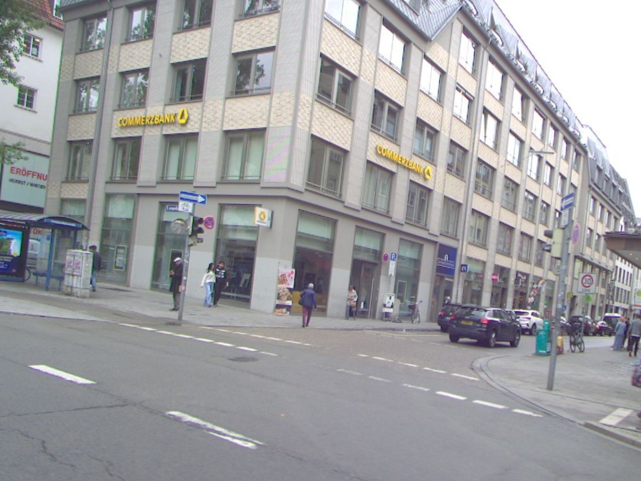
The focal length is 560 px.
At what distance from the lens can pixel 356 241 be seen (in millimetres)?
28210

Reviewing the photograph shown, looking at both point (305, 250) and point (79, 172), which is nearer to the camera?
point (305, 250)

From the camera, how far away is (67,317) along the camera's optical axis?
1525 centimetres

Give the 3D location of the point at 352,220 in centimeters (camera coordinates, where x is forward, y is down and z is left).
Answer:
(2726, -90, -158)

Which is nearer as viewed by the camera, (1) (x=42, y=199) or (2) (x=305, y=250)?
(2) (x=305, y=250)

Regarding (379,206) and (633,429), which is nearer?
(633,429)

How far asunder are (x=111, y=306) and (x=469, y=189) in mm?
23929

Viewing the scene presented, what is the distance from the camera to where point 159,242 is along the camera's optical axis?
2941cm

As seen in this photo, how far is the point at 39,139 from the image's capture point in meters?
43.8

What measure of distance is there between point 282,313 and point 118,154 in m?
14.4

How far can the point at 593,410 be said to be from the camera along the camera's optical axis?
28.9 ft

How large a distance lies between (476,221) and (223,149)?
18.8 meters

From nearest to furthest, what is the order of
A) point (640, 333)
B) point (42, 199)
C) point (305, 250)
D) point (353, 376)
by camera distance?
point (353, 376) → point (640, 333) → point (305, 250) → point (42, 199)

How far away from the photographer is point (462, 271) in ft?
118

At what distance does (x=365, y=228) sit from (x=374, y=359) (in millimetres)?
16133

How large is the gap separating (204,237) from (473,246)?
18.6 meters

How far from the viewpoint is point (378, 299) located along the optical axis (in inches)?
1152

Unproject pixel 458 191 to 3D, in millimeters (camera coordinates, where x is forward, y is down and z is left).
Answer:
(35157, -3031, -8715)

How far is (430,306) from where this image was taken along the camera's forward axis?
1311 inches

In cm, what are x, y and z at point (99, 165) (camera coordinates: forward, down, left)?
(3263, -368, 1145)

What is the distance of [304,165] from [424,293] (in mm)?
12472

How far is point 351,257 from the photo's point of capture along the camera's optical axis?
27323 mm

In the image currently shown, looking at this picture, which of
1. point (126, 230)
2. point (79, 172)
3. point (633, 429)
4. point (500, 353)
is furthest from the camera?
point (79, 172)
